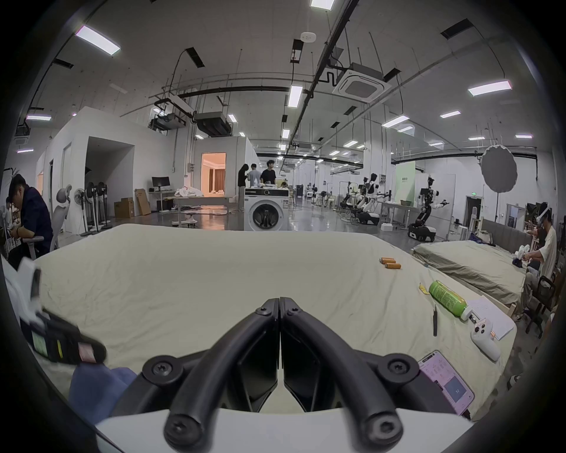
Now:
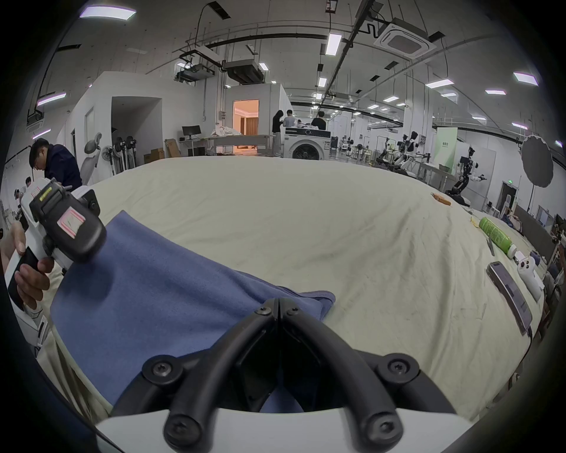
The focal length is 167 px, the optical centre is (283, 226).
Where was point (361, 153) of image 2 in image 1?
[326, 199]
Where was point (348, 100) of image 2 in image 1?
[311, 149]
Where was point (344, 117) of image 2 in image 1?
[308, 165]
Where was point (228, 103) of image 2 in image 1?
[197, 155]
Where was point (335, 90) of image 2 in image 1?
[298, 140]
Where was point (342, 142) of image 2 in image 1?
[307, 189]
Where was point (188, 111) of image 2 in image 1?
[159, 160]
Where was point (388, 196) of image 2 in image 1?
[320, 288]
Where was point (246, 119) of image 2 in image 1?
[214, 171]
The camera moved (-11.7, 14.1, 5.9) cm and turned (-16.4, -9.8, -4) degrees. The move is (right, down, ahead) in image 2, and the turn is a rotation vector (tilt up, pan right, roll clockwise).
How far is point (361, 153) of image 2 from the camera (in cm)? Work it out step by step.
In image 1: (326, 199)
Lens distortion: too large to triangulate
Depth by eye ≈ 668.1 cm
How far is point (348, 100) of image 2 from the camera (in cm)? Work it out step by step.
In image 1: (311, 149)
Lens distortion: too large to triangulate
Depth by eye ≈ 632.4 cm
